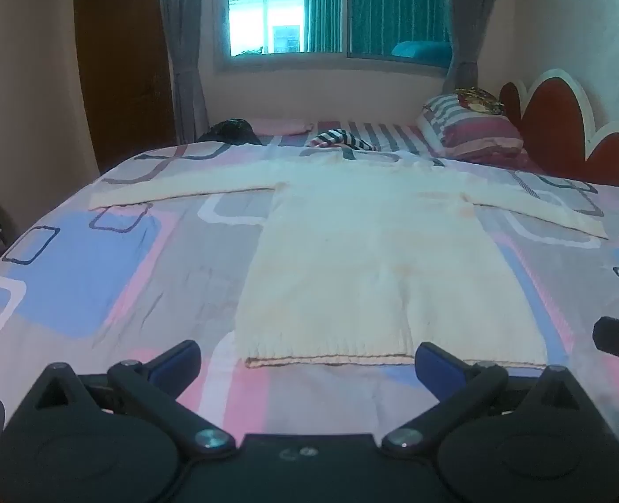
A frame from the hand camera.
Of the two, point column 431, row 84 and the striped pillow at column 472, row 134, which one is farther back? point column 431, row 84
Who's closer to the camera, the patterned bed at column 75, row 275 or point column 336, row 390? point column 336, row 390
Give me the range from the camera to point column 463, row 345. 31.5 cm
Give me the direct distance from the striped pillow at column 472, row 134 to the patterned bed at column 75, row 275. 176.2 cm
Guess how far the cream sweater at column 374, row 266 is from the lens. 42.0 cm
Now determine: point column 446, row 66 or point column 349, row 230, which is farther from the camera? point column 446, row 66
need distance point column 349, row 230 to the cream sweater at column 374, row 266 9.1 cm
